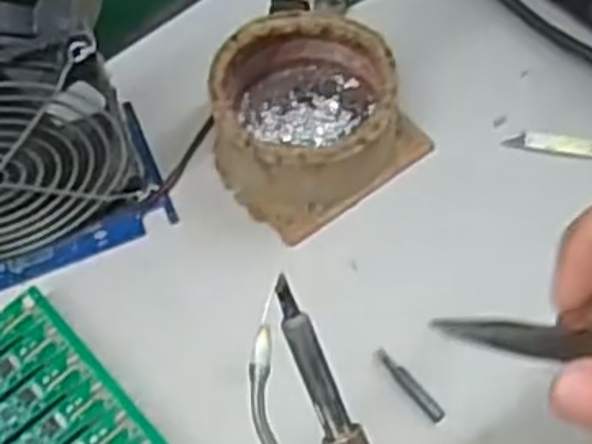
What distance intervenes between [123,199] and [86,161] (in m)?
0.041

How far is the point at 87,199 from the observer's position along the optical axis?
16.19 inches

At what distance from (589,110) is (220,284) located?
19.3cm

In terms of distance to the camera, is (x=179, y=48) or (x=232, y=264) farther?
(x=179, y=48)

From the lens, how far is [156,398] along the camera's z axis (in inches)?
15.39

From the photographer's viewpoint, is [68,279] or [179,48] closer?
[68,279]

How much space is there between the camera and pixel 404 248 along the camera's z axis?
16.72 inches

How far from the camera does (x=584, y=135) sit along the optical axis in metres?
0.438

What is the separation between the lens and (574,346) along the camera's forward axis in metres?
0.265

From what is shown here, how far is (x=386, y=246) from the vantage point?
425 mm

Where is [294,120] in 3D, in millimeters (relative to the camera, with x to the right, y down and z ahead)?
(-1, -49, 447)

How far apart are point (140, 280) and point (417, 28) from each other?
19.2 centimetres

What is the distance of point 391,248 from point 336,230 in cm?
2.6

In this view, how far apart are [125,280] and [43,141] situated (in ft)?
0.254

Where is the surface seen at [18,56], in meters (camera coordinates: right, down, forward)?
(-0.098, -0.058, 0.330)

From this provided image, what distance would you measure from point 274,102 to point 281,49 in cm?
2.6

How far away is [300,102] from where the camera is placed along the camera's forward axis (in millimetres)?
454

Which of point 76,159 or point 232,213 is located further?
point 232,213

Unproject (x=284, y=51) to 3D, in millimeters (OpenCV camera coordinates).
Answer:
(-6, -84, 458)

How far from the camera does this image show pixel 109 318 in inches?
16.07

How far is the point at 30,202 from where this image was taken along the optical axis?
39.6 cm
